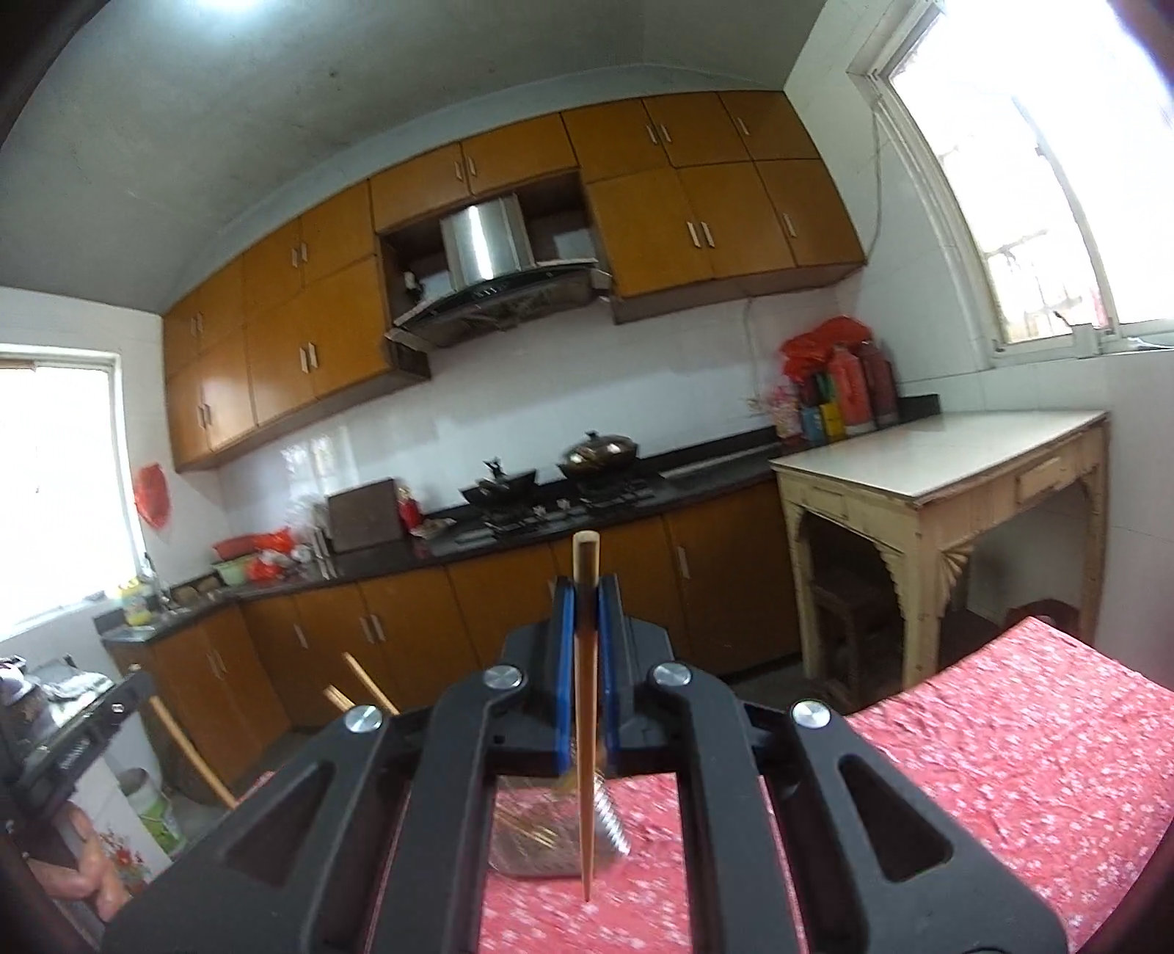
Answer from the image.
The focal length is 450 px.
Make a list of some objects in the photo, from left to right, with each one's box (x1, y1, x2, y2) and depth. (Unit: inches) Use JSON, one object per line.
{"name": "red plastic bag", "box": [246, 557, 285, 583], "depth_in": 71.1}
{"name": "red plastic bag", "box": [252, 527, 295, 556], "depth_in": 77.8}
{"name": "range hood", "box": [386, 194, 610, 352], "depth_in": 59.1}
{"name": "gas stove", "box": [455, 476, 655, 544], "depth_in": 66.0}
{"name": "metal wok with lid", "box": [558, 431, 638, 480], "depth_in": 63.8}
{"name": "red plastic bag", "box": [779, 316, 874, 382], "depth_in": 68.1}
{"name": "wooden stool", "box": [811, 566, 900, 711], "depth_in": 38.1}
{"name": "red fire extinguisher", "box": [828, 345, 876, 436], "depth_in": 60.0}

